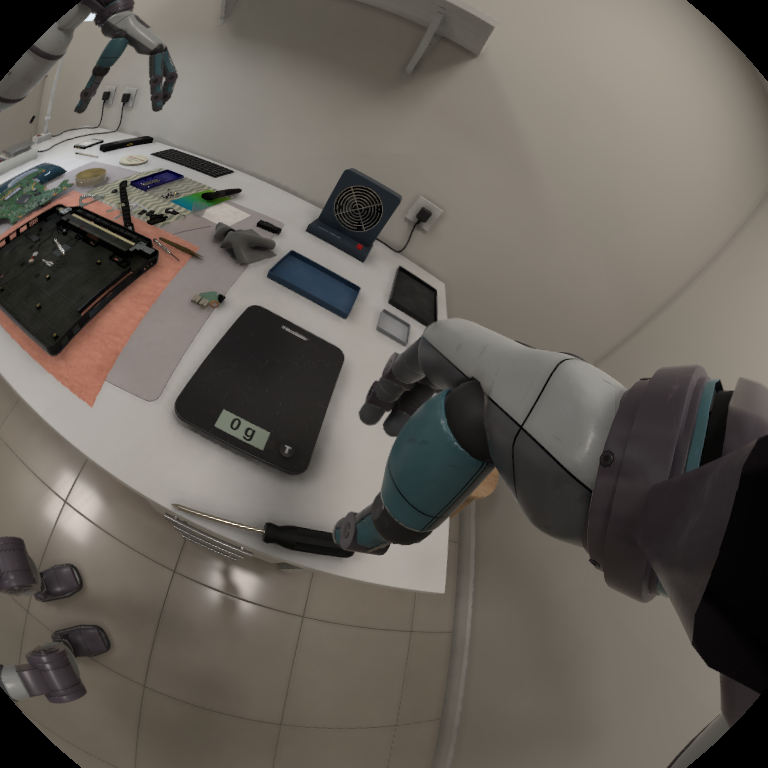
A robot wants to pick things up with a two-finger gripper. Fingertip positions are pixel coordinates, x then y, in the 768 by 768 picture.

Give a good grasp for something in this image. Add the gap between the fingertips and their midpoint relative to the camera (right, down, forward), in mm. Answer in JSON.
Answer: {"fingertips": [[253, 221], [285, 237]], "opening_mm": 90, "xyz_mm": [-259, -349, 565]}

